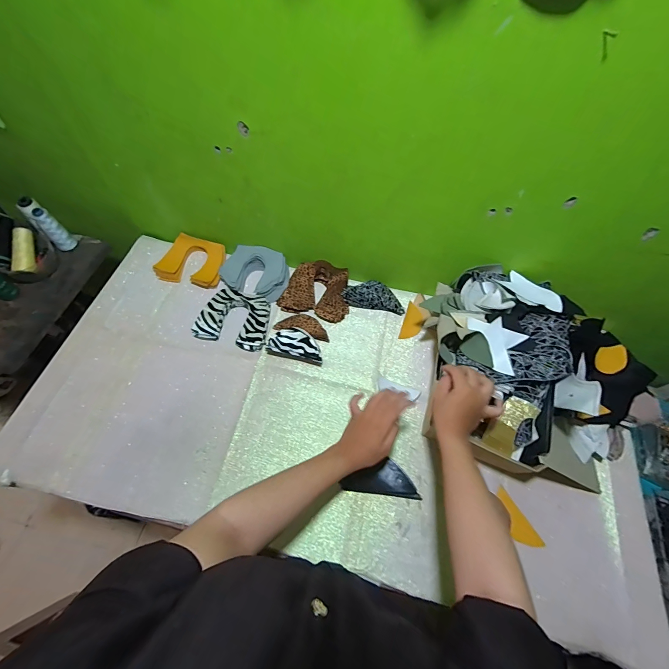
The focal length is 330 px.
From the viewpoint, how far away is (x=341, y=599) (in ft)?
0.956

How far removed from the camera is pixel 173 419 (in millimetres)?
668

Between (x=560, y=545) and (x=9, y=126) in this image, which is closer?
(x=560, y=545)

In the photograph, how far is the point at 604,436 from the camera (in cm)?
60.5

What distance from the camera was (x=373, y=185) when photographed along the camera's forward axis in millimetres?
608

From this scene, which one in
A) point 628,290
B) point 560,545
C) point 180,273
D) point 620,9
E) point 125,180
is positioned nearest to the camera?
point 620,9

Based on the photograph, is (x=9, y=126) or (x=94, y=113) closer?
(x=94, y=113)

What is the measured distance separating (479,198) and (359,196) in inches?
8.43

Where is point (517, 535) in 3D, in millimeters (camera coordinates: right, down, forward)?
(315, 347, 567)

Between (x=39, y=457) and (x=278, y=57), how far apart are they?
0.781 metres

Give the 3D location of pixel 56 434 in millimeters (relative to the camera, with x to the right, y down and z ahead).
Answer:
(-528, 190, 626)

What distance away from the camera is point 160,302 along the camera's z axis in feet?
2.592

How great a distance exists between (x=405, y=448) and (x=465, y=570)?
29.2 centimetres

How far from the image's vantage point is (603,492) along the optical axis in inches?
23.73

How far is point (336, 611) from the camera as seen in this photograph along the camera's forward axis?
0.276 metres

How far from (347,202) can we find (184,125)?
12.69 inches

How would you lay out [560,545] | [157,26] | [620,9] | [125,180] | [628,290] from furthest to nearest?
[125,180] > [628,290] > [560,545] > [157,26] > [620,9]

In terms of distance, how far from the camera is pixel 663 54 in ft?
1.181

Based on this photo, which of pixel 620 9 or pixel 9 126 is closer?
pixel 620 9

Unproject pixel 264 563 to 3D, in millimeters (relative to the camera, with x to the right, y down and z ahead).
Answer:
(-65, 212, 305)

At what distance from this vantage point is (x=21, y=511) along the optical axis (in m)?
1.122

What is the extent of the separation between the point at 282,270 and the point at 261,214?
0.448 ft

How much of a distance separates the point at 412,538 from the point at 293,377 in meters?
0.368
